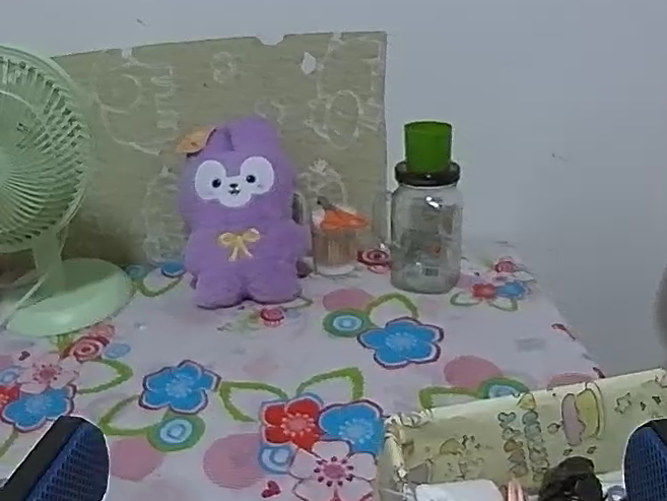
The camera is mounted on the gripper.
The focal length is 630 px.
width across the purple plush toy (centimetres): 12
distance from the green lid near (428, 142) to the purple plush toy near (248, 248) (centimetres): 23
